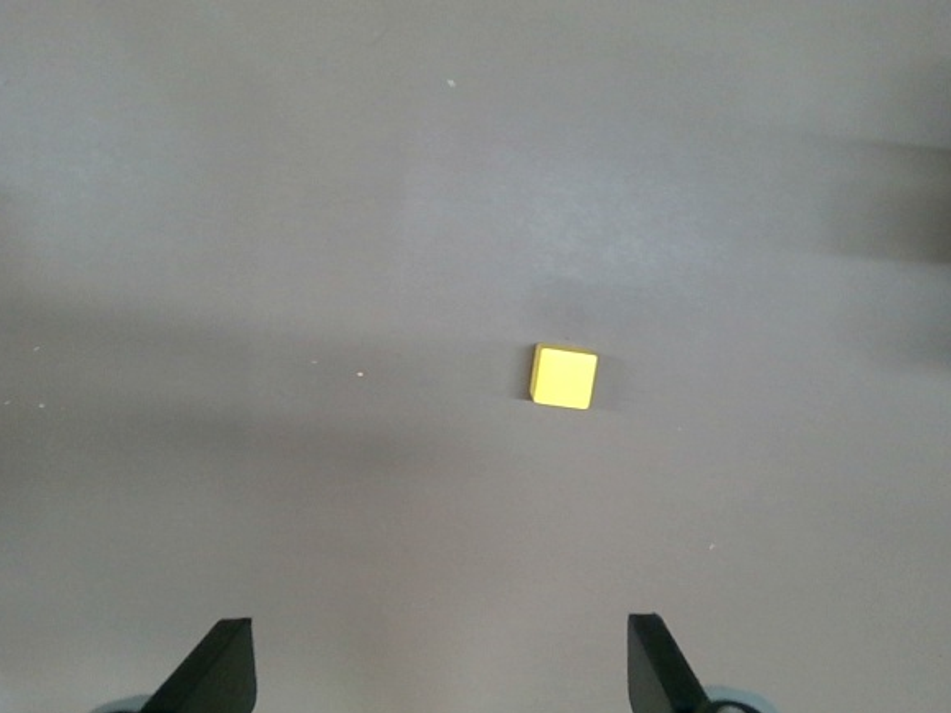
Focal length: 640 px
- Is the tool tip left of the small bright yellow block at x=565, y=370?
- Yes.
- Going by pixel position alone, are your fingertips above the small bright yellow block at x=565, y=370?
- No.
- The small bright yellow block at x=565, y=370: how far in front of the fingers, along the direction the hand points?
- The small bright yellow block at x=565, y=370 is 402 millimetres ahead.
